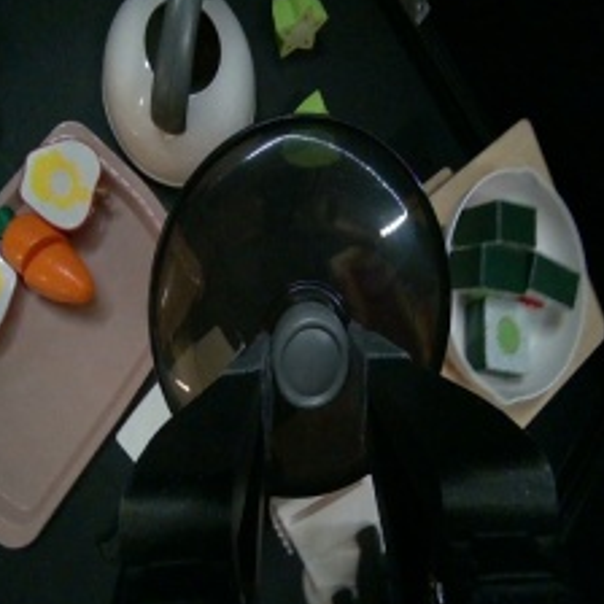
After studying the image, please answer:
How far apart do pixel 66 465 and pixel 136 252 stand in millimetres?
149

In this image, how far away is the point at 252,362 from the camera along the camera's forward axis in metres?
0.117

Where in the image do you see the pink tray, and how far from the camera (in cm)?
(25, 335), 35.3 cm

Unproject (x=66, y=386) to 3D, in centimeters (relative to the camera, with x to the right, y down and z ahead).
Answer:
(-20.3, 5.5, 35.5)

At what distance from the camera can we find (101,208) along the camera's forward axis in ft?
1.234

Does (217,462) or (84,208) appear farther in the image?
(84,208)

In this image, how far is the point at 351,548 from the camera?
38.8 cm

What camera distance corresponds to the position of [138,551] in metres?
0.070

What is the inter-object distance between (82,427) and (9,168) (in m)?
0.185

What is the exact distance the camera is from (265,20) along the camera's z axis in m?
0.437

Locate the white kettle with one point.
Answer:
[182,66]

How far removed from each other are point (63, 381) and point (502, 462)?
1.217 ft

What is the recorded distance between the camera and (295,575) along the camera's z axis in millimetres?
386

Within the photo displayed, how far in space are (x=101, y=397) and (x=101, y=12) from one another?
10.83 inches

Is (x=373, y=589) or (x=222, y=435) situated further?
(x=373, y=589)

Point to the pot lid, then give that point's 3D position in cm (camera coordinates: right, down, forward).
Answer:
(295, 227), at (-0.2, -1.9, 14.2)

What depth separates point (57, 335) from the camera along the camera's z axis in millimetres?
358

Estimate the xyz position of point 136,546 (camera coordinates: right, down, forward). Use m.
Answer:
(-0.028, 0.031, 0.070)

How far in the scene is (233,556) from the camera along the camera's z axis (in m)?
0.073
